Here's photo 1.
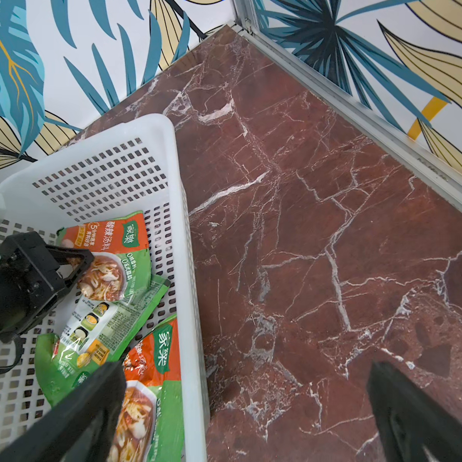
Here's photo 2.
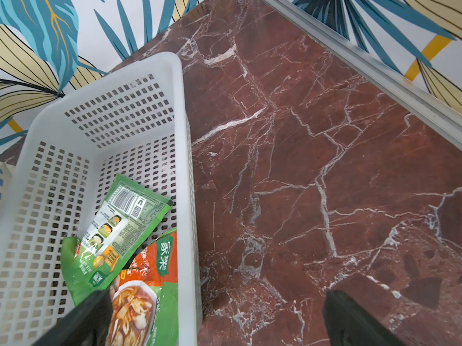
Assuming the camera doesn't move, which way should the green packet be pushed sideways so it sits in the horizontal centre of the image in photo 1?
Right.
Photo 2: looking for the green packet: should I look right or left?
Left.
